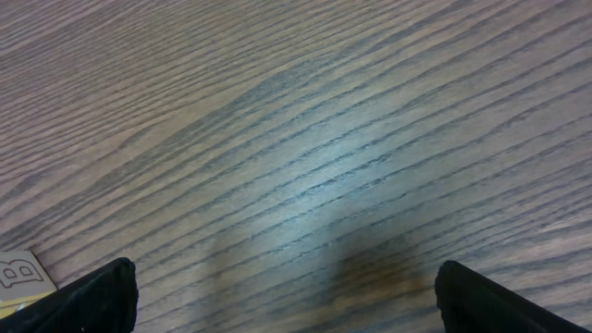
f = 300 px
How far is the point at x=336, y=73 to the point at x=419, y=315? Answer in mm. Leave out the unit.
123
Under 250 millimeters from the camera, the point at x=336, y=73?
Yes
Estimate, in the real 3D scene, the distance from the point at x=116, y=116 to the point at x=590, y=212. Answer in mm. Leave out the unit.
244
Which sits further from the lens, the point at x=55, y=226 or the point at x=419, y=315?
point at x=55, y=226
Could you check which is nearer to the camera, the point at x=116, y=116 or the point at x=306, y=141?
point at x=306, y=141
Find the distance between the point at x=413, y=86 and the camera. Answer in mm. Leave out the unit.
152
